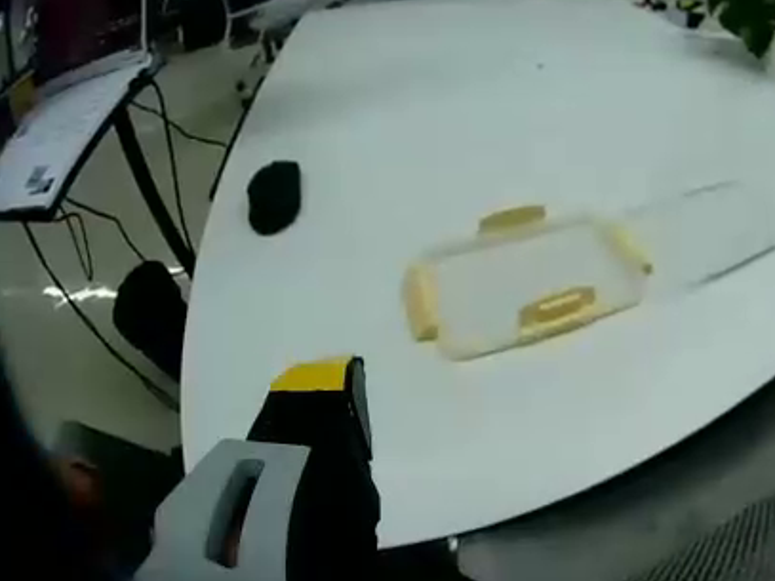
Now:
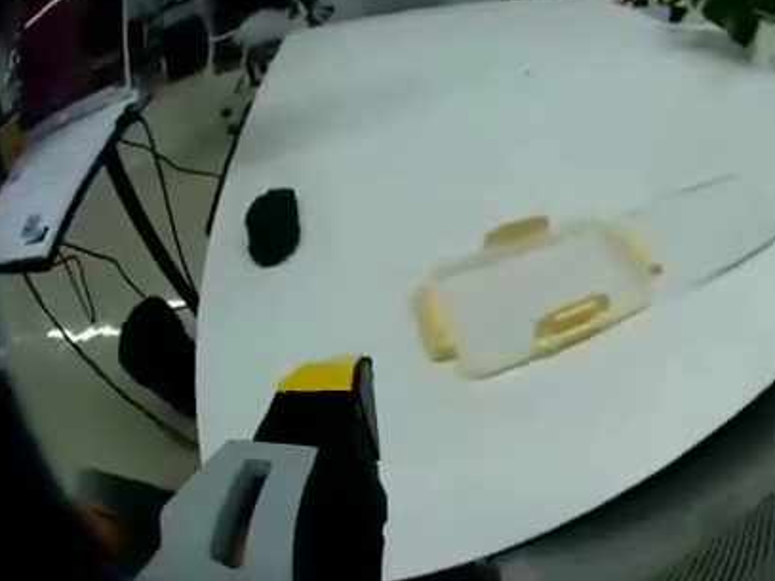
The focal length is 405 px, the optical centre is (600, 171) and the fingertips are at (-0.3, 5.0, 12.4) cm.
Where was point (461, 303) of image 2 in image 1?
[449, 284]
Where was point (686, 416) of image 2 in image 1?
[667, 414]
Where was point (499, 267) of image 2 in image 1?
[491, 253]
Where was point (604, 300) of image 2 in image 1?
[590, 293]
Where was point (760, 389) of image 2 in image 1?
[746, 393]
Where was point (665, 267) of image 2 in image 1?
[655, 267]
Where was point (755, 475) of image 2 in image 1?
[736, 477]
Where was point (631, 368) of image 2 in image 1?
[613, 363]
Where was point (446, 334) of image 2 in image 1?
[432, 314]
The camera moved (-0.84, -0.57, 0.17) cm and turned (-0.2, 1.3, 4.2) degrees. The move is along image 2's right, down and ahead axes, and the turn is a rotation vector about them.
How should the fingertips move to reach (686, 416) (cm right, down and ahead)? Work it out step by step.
Match in image 1: (667, 414)
Lens distortion: too large to triangulate
Depth ≈ 24.1 cm
Right of the camera ≈ 6.0 cm
Down from the camera ≈ 17.1 cm
From the fingertips = (right, down, depth) − fingertips = (6.0, 17.1, 24.1) − (-0.3, 5.0, 12.4) = (6.3, 12.1, 11.7) cm
Between the fingers? no
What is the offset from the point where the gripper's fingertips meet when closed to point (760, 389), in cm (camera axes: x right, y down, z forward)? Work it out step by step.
Match in image 1: (746, 393)
Lens distortion: too large to triangulate
Depth ≈ 25.9 cm
Right of the camera ≈ 12.2 cm
Down from the camera ≈ 16.7 cm
From the fingertips = (right, down, depth) − fingertips = (12.2, 16.7, 25.9) − (-0.3, 5.0, 12.4) = (12.5, 11.7, 13.5) cm
Between the fingers? no
